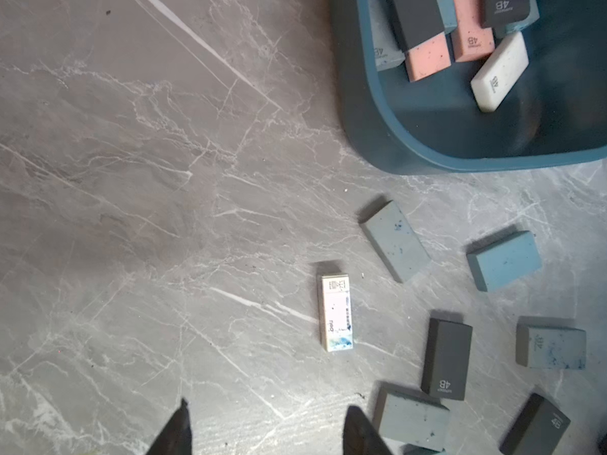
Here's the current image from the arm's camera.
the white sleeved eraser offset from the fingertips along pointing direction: 4.0 inches
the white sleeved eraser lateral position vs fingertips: 1.5 inches right
